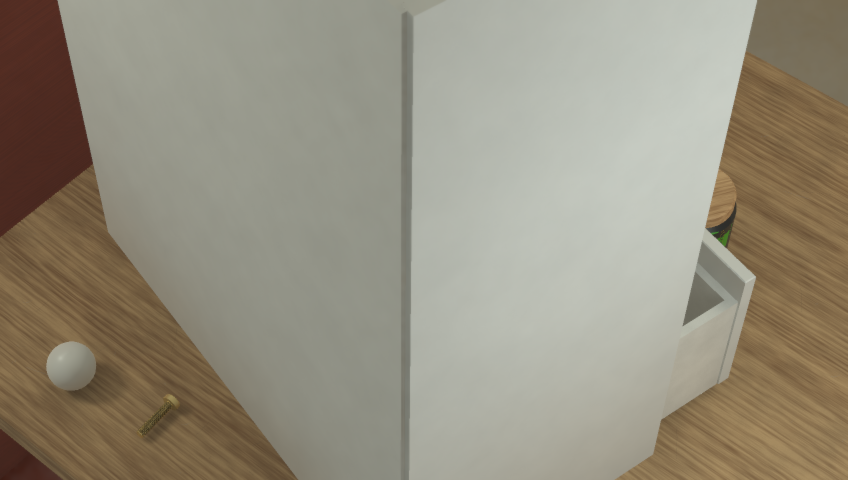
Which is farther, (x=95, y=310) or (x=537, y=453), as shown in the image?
(x=95, y=310)

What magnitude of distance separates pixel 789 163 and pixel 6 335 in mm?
769

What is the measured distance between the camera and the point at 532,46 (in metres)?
0.91

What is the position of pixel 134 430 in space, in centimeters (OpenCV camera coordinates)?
(-25.1, 16.5, 145.9)

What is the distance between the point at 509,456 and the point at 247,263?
0.24 m

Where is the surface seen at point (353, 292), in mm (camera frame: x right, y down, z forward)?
(-46, 34, 1087)

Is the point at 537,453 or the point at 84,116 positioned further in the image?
the point at 84,116

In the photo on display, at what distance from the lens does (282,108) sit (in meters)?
1.04

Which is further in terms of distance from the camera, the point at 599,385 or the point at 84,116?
the point at 84,116

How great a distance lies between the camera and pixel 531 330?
1145mm

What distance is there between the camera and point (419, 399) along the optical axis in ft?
3.65

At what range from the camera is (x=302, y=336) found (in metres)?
1.23

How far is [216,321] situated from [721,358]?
0.43 metres

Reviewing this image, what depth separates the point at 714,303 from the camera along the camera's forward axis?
140.4cm

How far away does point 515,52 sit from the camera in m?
0.91

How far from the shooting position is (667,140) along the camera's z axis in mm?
1080

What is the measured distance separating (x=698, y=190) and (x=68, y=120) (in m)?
0.95
